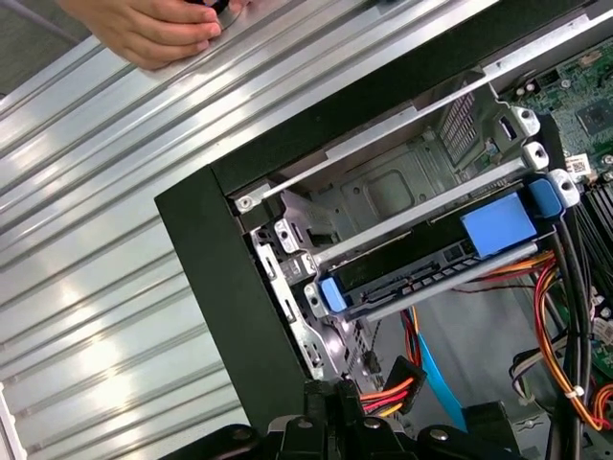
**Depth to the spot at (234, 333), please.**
~18.1 cm

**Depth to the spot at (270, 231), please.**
~19.9 cm

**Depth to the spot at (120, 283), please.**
~39.7 cm

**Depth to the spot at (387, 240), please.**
~18.7 cm

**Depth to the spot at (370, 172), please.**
~33.5 cm

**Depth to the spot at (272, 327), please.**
~17.8 cm

